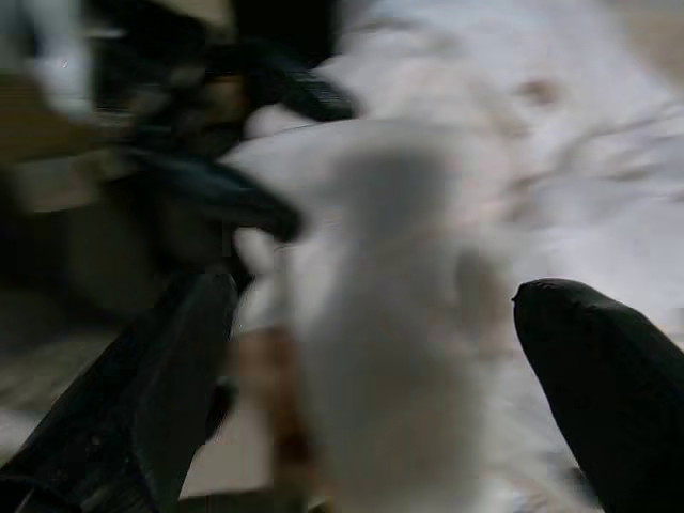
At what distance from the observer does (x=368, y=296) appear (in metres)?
0.17

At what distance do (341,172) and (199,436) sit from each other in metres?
0.13

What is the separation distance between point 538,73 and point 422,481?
188mm

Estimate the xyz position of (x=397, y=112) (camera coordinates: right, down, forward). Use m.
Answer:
(0.026, -0.064, 0.195)

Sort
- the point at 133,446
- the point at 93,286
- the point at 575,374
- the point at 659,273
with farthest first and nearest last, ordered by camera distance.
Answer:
1. the point at 93,286
2. the point at 659,273
3. the point at 575,374
4. the point at 133,446

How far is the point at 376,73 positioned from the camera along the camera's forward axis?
20.2cm

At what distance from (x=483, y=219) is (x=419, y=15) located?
0.11 meters

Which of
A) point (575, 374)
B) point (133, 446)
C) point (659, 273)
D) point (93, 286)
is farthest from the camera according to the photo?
point (93, 286)

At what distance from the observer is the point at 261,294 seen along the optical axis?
0.20m

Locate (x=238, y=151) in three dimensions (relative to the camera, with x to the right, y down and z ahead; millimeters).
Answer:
(-46, -46, 194)

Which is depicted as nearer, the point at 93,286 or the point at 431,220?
the point at 431,220

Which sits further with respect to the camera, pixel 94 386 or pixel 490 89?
pixel 490 89

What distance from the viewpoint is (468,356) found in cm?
15.8

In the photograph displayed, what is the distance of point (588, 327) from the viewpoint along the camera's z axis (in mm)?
77

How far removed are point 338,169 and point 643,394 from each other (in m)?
0.14

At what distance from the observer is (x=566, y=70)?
219mm

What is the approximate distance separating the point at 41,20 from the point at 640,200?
8.79 inches

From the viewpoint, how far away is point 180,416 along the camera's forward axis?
70 millimetres

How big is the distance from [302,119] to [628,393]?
168 millimetres

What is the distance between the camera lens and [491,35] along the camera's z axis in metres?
0.20

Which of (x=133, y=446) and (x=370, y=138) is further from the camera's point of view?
(x=370, y=138)

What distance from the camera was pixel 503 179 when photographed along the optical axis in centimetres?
18.8

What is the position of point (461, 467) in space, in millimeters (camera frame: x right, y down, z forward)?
(42, 76, 150)
